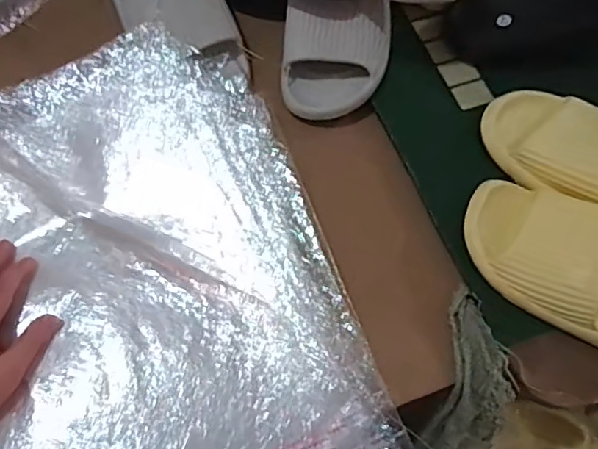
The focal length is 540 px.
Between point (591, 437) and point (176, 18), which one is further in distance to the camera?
point (591, 437)

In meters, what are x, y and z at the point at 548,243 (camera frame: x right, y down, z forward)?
(0.209, 0.021, 0.499)

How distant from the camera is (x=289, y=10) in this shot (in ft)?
1.909

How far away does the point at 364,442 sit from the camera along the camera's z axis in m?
0.439

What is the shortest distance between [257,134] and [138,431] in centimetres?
29.8

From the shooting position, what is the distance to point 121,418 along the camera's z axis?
416mm

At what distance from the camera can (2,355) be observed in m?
0.409

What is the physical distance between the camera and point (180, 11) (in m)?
0.569

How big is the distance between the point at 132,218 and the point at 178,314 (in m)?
0.100

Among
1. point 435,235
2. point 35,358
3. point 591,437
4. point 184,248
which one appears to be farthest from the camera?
point 591,437

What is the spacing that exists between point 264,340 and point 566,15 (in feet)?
1.515

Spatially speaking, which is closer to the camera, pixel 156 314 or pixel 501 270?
pixel 156 314

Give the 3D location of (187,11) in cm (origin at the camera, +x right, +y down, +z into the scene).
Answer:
(-11.8, -21.4, 57.3)

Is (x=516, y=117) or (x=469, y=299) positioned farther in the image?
(x=516, y=117)

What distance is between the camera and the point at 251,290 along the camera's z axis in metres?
0.471

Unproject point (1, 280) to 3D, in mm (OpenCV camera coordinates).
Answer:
(-264, 50, 445)

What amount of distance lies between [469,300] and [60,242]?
382 millimetres

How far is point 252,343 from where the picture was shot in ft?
1.487

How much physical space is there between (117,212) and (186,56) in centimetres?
17.4

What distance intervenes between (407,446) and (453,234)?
0.204 metres

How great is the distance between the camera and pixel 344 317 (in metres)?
0.486

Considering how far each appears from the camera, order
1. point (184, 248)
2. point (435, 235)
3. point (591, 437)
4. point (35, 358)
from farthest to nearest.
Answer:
point (591, 437), point (435, 235), point (184, 248), point (35, 358)

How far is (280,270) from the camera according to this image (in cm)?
48.8
